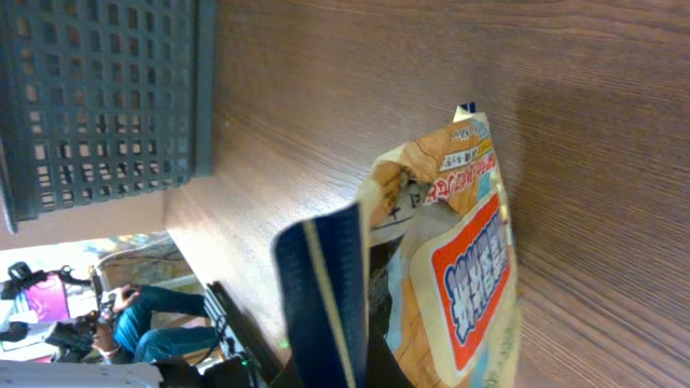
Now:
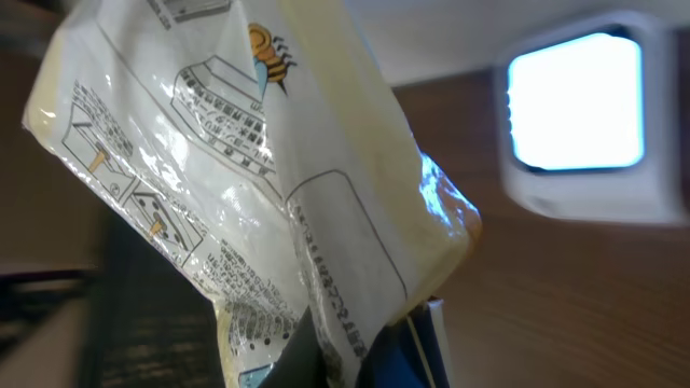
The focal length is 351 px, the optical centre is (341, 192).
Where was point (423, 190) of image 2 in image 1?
moved
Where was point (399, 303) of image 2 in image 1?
moved
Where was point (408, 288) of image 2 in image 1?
moved
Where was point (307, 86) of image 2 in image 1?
moved
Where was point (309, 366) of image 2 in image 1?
on the gripper
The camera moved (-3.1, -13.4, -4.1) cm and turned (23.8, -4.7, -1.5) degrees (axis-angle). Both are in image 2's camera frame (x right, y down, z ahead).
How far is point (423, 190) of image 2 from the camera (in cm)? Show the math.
Same point in image 1: it moved, so can't triangulate
Estimated depth: about 9.6 cm
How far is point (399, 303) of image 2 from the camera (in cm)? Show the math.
Same point in image 1: it moved, so can't triangulate
Estimated depth: about 8.0 cm
